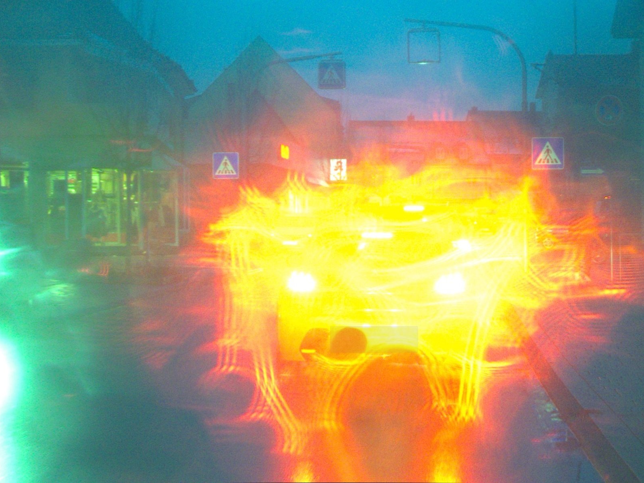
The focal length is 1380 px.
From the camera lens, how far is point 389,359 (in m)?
11.1

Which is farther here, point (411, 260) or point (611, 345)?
point (611, 345)

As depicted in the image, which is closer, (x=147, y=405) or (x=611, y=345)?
(x=147, y=405)

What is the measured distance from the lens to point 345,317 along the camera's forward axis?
11.2 meters

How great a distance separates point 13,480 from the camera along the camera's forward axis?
777cm

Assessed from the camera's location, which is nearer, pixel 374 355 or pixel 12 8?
pixel 374 355

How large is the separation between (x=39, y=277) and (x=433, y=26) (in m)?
15.5

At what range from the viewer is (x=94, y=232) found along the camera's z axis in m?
45.0

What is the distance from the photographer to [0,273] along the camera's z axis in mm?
19153

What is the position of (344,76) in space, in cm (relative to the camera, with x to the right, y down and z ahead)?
(63, -464, 3905)

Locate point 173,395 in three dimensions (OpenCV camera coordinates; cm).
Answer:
(-120, 124, 1122)

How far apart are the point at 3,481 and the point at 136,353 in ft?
23.3

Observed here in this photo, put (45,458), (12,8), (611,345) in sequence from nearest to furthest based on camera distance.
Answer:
(45,458) < (611,345) < (12,8)

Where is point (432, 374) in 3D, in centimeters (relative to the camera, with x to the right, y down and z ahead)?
(88, 106, 1105)

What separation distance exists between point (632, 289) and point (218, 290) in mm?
15731

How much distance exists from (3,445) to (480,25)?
978 inches

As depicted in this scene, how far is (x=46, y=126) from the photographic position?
45829 mm

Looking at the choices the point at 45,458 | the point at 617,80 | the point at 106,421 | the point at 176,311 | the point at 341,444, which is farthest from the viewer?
the point at 176,311

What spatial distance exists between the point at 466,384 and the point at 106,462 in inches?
146

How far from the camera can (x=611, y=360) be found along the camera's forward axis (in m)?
13.7

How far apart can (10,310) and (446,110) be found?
51.5 feet

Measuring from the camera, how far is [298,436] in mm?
11095

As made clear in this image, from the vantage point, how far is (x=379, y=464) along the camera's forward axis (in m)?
11.1
